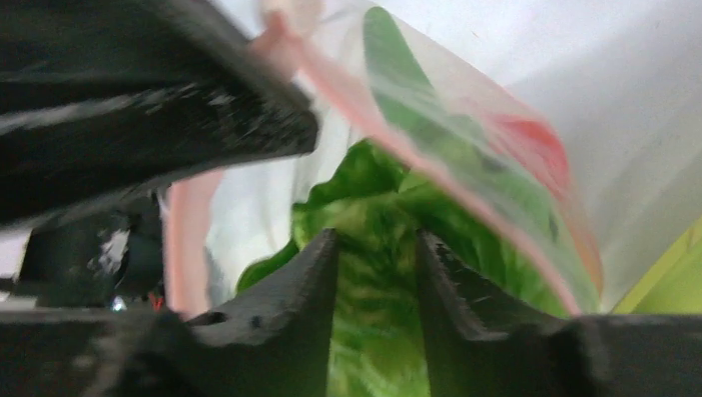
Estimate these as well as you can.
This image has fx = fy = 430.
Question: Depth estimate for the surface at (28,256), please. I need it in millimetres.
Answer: 307 millimetres or so.

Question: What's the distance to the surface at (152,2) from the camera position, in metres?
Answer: It's roughly 0.077 metres from the lens.

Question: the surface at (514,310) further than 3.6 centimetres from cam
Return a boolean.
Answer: true

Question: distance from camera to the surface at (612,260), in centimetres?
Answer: It's 35.9 centimetres away.

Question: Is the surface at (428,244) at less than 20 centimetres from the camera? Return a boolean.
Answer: true

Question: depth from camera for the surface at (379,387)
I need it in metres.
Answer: 0.135 metres.

